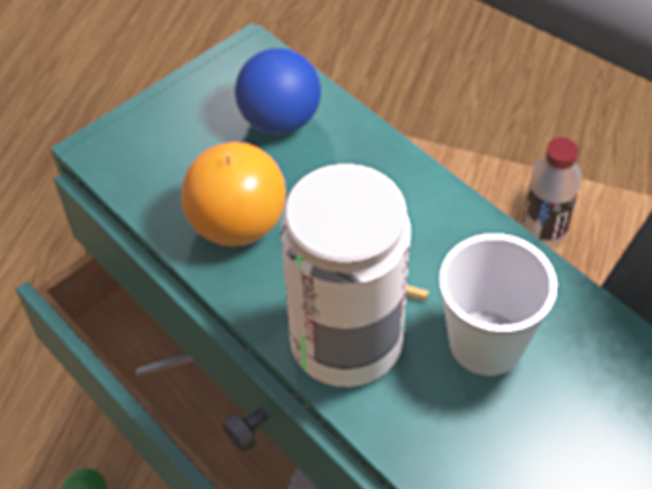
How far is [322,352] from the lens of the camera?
0.69m

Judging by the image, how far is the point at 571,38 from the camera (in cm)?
69.8

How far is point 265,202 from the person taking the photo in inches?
29.43

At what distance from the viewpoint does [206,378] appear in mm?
931

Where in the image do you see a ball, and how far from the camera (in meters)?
[276,91], 0.799 meters

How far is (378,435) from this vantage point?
27.61 inches

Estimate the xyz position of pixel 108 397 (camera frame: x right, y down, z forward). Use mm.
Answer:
(-168, 118, 851)

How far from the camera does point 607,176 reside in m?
2.33

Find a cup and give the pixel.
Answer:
[497,297]

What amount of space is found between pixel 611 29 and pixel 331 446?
0.32m

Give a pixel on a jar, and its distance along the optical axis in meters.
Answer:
[344, 274], 0.616 meters

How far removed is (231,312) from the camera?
75.7cm

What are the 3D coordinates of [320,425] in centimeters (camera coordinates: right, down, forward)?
(-0.4, 11.8, 72.0)

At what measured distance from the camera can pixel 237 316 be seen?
75.5 centimetres
